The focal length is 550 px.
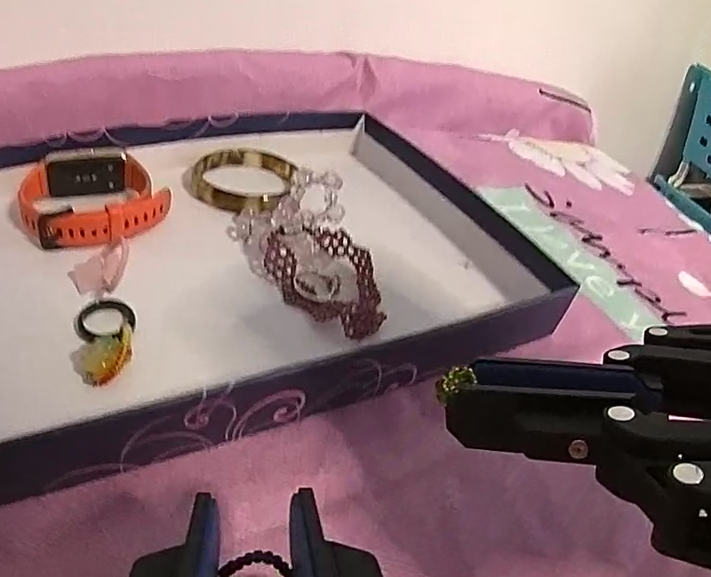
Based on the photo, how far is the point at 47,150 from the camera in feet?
0.800

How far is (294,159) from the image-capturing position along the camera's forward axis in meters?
0.332

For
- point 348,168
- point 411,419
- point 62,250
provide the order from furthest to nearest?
point 348,168, point 62,250, point 411,419

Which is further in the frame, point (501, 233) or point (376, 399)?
point (501, 233)

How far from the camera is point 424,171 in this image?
1.043 ft

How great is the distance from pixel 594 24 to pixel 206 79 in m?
0.484

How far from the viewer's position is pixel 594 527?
0.176m

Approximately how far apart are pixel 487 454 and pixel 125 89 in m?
0.312

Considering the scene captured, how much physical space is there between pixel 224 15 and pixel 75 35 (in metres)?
0.107

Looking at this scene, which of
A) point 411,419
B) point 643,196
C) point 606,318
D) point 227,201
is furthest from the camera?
point 643,196

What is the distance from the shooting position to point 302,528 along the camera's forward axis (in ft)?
0.335

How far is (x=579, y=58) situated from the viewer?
0.592 m

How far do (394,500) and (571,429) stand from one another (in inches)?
2.65

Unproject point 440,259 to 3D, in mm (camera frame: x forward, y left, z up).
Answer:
(284, -45, 16)

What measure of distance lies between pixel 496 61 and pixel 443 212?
311mm

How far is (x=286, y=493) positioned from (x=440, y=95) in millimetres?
419

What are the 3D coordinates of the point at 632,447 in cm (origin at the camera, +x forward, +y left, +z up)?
(11.0, -6.5, -3.3)

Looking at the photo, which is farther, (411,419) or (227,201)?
(227,201)

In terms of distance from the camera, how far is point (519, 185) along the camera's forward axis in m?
0.395

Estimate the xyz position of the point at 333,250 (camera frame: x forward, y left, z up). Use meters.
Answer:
(0.250, 0.010, 0.017)

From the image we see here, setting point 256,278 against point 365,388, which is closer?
point 365,388

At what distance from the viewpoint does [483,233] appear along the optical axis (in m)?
0.287

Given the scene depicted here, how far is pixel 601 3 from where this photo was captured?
0.552 metres
